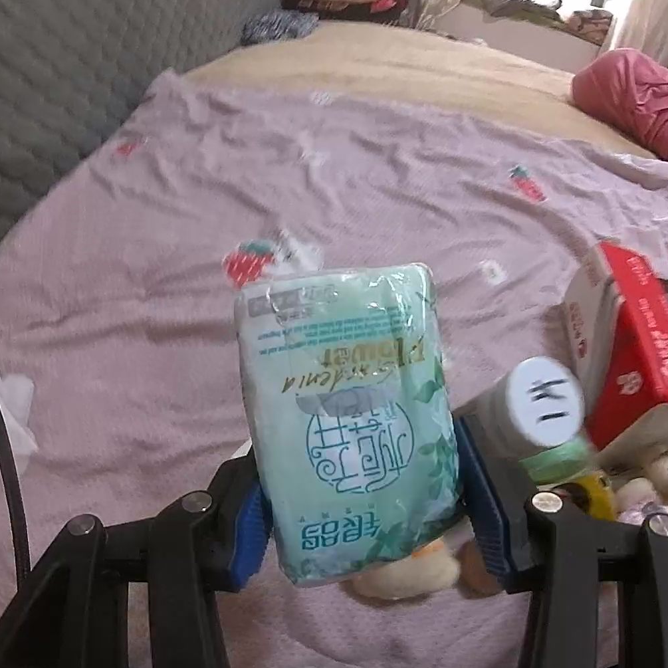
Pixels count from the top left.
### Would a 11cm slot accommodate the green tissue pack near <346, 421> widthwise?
Yes

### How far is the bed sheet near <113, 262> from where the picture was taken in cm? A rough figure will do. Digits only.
32

